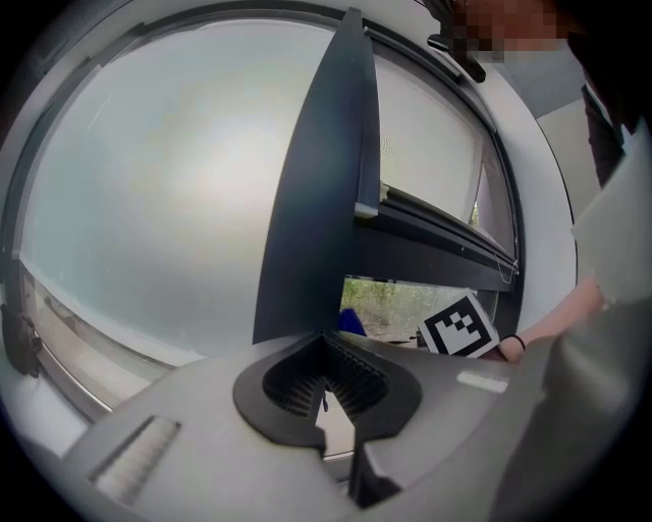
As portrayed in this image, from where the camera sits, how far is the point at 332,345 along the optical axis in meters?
0.091

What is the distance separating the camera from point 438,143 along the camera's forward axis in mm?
502

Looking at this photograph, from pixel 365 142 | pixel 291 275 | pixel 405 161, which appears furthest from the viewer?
pixel 405 161

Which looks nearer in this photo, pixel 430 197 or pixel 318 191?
pixel 318 191

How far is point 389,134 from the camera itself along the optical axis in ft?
1.487

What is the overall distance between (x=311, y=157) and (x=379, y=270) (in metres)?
0.164

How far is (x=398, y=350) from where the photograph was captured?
2.89 inches

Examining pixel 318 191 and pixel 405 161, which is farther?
pixel 405 161

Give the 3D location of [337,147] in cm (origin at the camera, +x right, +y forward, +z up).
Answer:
(1.5, 14.3, 12.0)

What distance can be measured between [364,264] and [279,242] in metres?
0.117

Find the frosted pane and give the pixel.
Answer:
(163, 194)

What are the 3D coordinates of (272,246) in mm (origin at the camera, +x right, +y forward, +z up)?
(-45, 131, 12)

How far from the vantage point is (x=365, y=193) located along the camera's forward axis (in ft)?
0.603

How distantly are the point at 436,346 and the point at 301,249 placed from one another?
0.527 ft

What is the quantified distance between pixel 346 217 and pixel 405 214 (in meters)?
0.115

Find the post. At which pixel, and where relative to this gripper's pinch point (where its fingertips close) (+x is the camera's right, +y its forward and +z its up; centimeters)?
(315,204), offset (-1.6, 2.8, 10.5)

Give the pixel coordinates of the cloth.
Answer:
(350, 322)

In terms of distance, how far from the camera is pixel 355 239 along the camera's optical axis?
0.195 m

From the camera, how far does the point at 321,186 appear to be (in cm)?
13.9

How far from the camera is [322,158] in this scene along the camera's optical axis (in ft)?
0.457
